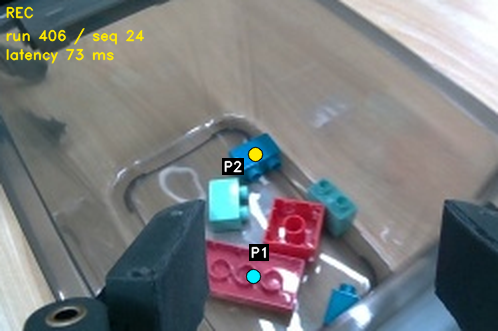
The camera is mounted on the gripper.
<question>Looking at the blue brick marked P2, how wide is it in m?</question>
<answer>Measured across, the blue brick marked P2 comes to 0.032 m.</answer>
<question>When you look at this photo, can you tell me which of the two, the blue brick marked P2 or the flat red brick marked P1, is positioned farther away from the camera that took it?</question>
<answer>Of the two, the blue brick marked P2 and the flat red brick marked P1, the farther is the blue brick.</answer>
